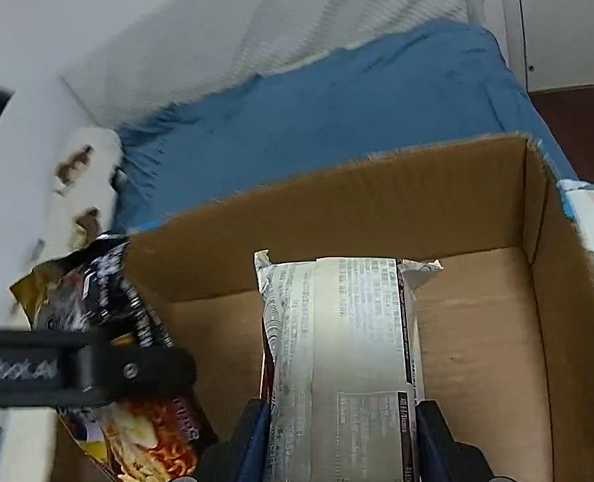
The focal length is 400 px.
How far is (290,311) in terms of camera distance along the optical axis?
0.429ft

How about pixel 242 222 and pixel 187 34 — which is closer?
pixel 242 222

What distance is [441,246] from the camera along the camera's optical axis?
27.2 centimetres

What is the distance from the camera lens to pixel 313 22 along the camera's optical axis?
4.232 feet

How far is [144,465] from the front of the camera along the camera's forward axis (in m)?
0.14

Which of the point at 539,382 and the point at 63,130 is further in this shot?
the point at 63,130

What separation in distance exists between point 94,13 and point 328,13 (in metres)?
0.90

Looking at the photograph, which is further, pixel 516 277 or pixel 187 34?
pixel 187 34

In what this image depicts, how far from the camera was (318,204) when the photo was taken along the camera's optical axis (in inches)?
10.07

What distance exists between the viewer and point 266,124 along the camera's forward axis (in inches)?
47.08

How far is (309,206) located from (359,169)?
1.76 inches

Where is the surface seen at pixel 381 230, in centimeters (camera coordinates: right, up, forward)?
(5.7, 0.8, 26.8)

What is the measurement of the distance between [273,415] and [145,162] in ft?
4.69

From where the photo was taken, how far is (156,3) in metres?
1.24

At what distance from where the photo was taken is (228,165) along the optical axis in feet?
3.78

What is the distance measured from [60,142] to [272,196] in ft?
5.04

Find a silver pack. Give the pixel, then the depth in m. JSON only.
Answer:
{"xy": [344, 386], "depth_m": 0.113}

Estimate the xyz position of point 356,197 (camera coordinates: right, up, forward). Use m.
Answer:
(0.036, 0.028, 0.246)
